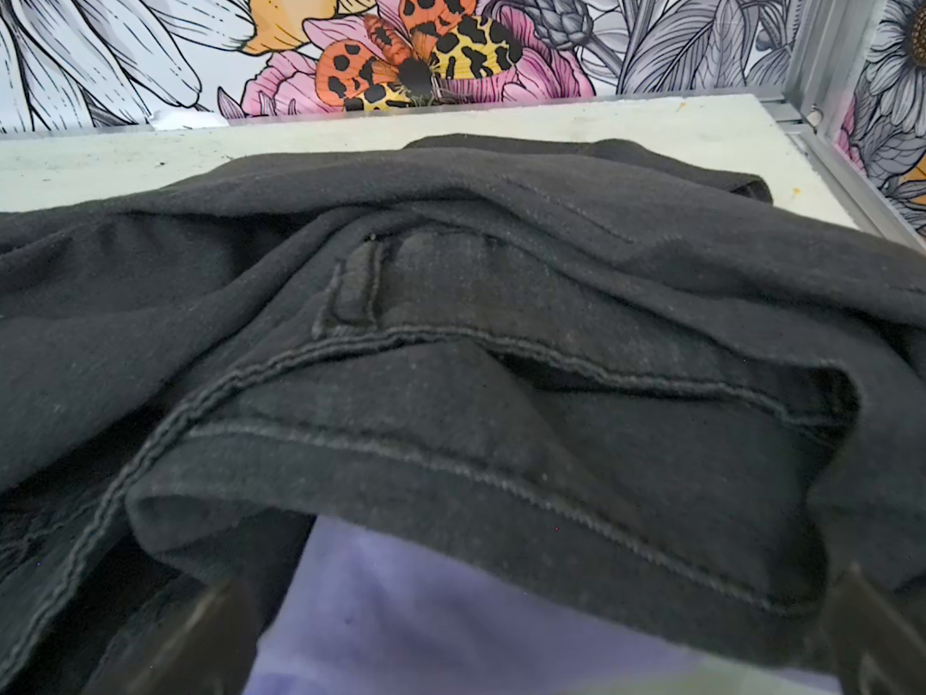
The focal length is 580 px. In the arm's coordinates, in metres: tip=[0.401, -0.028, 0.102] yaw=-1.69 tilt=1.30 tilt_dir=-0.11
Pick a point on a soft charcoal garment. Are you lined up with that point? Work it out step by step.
Soft charcoal garment: at (668, 398)
Spot straight below the gripper: (536, 694)
Offset right in the picture ≈ 0.032 m
Offset up in the picture ≈ 0.049 m
Picture right, in the arm's axes = (cos(yaw), sin(yaw)) = (cos(-1.69), sin(-1.69)) = (-0.119, -0.993)
Picture up, in the arm's axes = (-sin(yaw), cos(yaw)) = (0.993, -0.119)
Move = offset right × picture right + offset up × picture up = 0.032 × (-0.119, -0.993) + 0.049 × (0.993, -0.119) = (0.045, -0.038) m
Goal = tip + move = (0.401, -0.028) + (0.045, -0.038) = (0.446, -0.066) m
Distance to move = √(0.045² + (-0.038)²) = 0.059 m
Lined up (within 0.02 m)? 0.059 ≥ 0.02, so no
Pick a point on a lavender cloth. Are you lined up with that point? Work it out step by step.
Lavender cloth: at (415, 660)
Spot straight below the gripper: (536, 694)
Offset right in the picture ≈ -0.027 m
Offset up in the picture ≈ 0.006 m
Picture right, in the arm's axes = (cos(yaw), sin(yaw)) = (cos(-1.69), sin(-1.69)) = (-0.119, -0.993)
Picture up, in the arm's axes = (-sin(yaw), cos(yaw)) = (0.993, -0.119)
Move = offset right × picture right + offset up × picture up = -0.027 × (-0.119, -0.993) + 0.006 × (0.993, -0.119) = (0.009, 0.026) m
Goal = tip + move = (0.401, -0.028) + (0.009, 0.026) = (0.410, -0.002) m
Distance to move = √(0.009² + 0.026²) = 0.028 m
Lined up (within 0.02 m)? 0.028 ≥ 0.02, so no
